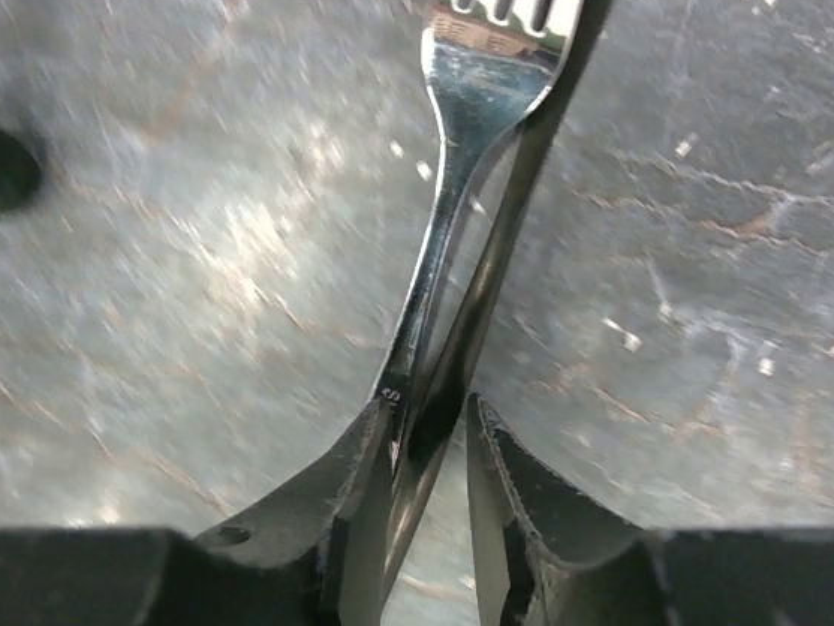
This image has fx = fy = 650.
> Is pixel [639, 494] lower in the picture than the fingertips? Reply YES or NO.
YES.
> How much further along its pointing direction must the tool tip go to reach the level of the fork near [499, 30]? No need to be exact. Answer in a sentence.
The forward distance from the fingertips along the gripper's axis to the fork near [499, 30] is 0.05 m.
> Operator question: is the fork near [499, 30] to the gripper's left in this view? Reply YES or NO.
NO
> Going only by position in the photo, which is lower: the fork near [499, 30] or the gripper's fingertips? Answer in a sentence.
The gripper's fingertips are lower in the photo.
